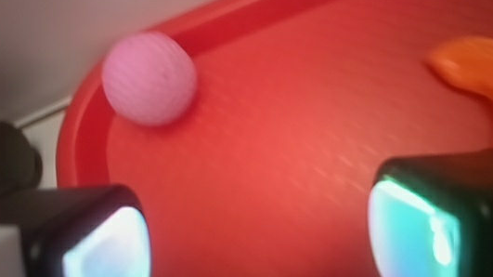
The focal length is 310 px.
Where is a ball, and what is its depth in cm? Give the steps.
Location: (149, 72)
Endpoints: (102, 79), (196, 79)
Size in the image = 196 - 102 = 94 px
Actual size ≈ 4.2 cm
Distance = focal length * actual size / size in the image = 310 * 4.2 / 94 = 13.9 cm
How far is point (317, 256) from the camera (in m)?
0.119
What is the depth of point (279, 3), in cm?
16.0
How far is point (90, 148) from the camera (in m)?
0.148
